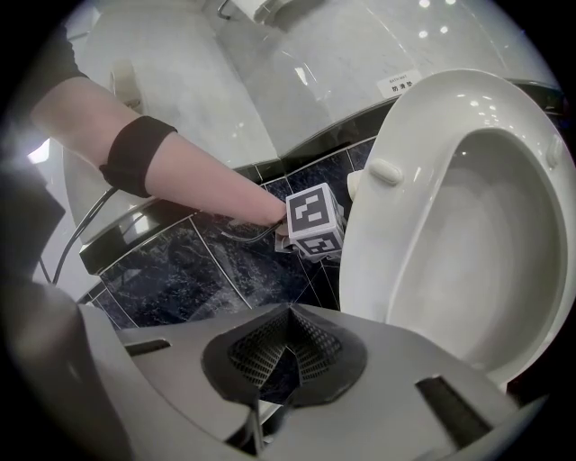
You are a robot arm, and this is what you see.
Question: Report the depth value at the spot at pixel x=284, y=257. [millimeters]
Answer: Roughly 445 millimeters from the viewpoint.

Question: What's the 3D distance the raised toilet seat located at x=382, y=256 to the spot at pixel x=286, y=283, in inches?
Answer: 14.6 inches

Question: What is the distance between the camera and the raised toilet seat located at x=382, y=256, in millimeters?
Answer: Roughly 120 millimeters.

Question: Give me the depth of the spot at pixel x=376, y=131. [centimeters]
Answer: I'd say 23.5 centimeters.

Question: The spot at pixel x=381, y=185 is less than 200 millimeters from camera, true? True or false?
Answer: true

